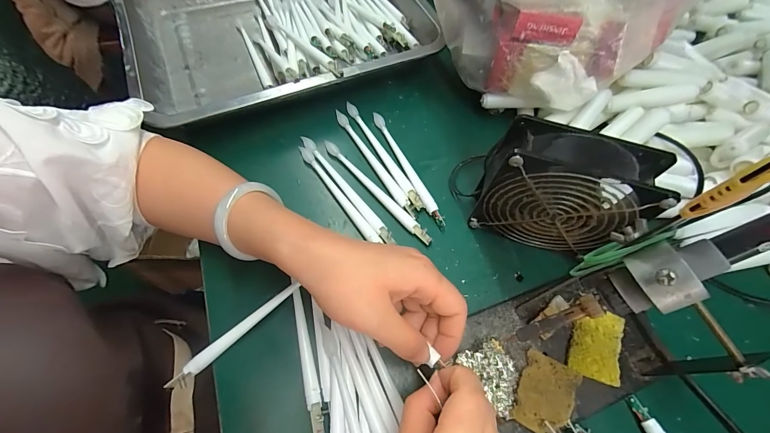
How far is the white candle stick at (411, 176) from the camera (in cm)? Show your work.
Opposite edges: (375, 112), (443, 228)
Real size ≈ 14.4 cm
Size in the image = √((443 − 375)² + (228 − 112)²) = 134 px
Focal length ≈ 340 px
Distance from the camera = focal length × real size / size in the image = 340 × 14.4 / 134 = 36.5 cm
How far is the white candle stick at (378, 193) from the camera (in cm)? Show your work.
Opposite edges: (324, 142), (431, 242)
Real size ≈ 15.0 cm
Size in the image = √((431 − 324)² + (242 − 142)²) = 146 px
Distance from the camera = focal length × real size / size in the image = 340 × 15.0 / 146 = 34.9 cm
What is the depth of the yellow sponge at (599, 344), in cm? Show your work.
Opposite edges: (606, 311), (607, 385)
Real size ≈ 6.1 cm
Size in the image = √((607 − 606)² + (385 − 311)²) = 74 px
Distance from the camera = focal length × real size / size in the image = 340 × 6.1 / 74 = 28.0 cm
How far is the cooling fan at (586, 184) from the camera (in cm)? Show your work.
Opposite edges: (489, 152), (678, 201)
Real size ≈ 16.7 cm
Size in the image = √((678 − 489)² + (201 − 152)²) = 195 px
Distance from the camera = focal length × real size / size in the image = 340 × 16.7 / 195 = 29.1 cm
